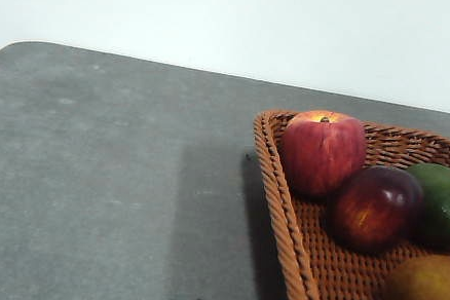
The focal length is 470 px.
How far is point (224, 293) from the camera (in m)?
0.31
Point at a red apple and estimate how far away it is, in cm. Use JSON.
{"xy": [323, 152], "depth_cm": 36.7}
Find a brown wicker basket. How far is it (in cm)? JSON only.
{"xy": [333, 296], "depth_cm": 30.7}
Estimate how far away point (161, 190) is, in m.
0.40
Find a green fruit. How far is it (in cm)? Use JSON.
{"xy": [446, 203], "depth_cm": 34.4}
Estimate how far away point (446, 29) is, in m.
0.67
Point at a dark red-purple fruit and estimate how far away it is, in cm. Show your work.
Position in the image: (374, 208)
Edge pixels: (341, 243), (410, 174)
Apparent size = √((410 − 341)² + (243 − 174)²) = 98 px
Real size ≈ 6.9 cm
Distance = focal length × real size / apparent size = 470 × 6.9 / 98 = 33.1 cm
